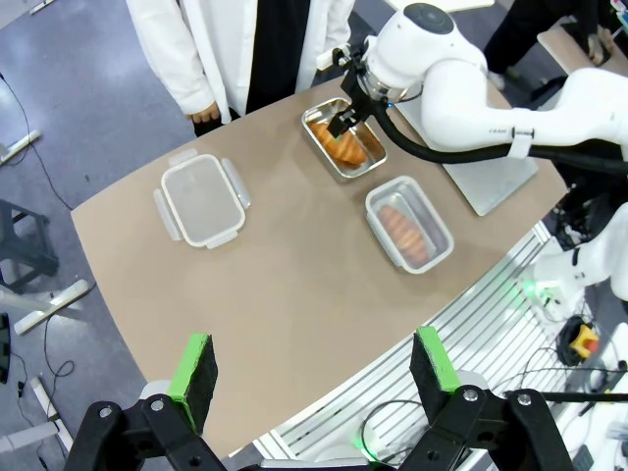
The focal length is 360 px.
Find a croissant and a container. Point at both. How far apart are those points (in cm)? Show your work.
Croissant: pixel (343, 149), depth: about 74.8 cm
Container: pixel (399, 193), depth: about 76.9 cm
Offset across the image: about 15.6 cm
Depth offset = 76.9 - 74.8 = 2.1 cm
Distance = sqrt(offset across the image^2 + depth offset^2) = sqrt(15.6^2 + 2.1^2) = 15.7 cm
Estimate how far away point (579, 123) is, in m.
0.369
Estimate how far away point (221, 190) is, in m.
0.712
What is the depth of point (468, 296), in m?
0.888
